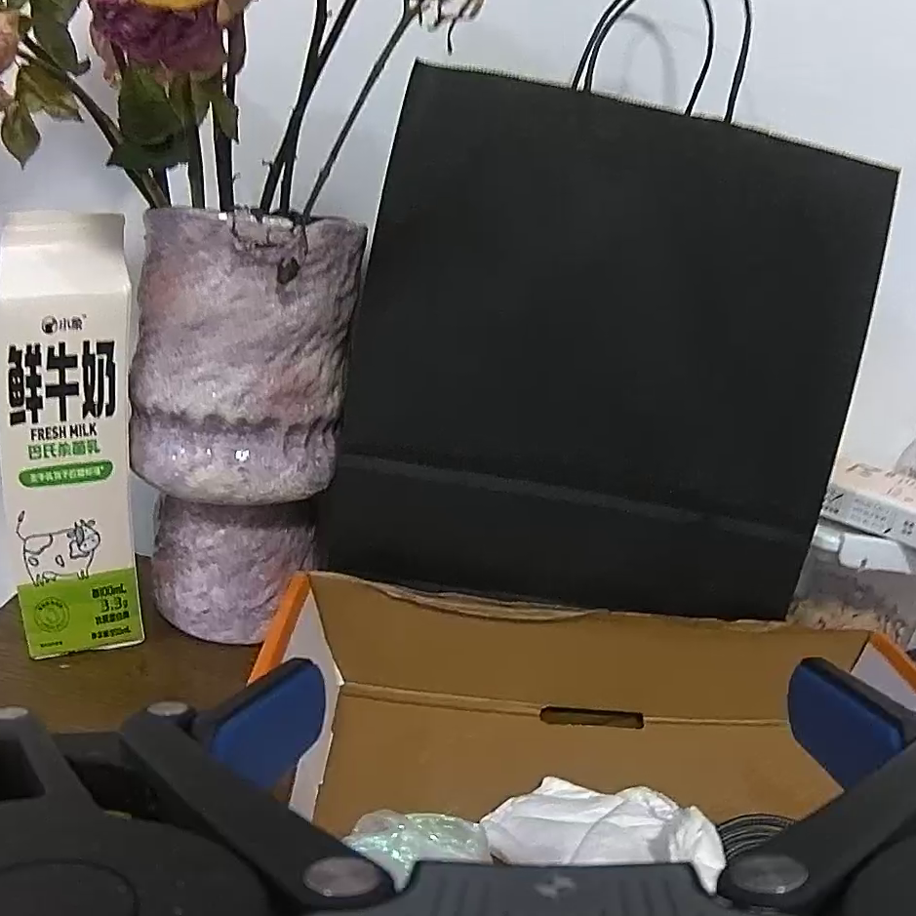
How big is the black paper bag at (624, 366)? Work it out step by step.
True size ≈ 24.6 cm
Endpoints: (359, 309), (845, 414)
Apparent size = sqrt((845 - 359)^2 + (414 - 309)^2) = 497 px
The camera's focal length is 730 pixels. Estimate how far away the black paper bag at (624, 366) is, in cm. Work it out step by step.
Distance from the camera = focal length * true size / apparent size = 730 * 24.6 / 497 = 36.1 cm
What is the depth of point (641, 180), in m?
0.32
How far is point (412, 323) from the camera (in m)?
0.34
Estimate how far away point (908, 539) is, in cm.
37.7
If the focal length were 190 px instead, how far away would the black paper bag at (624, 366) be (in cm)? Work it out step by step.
Distance from the camera = focal length * true size / apparent size = 190 * 24.6 / 497 = 9.4 cm
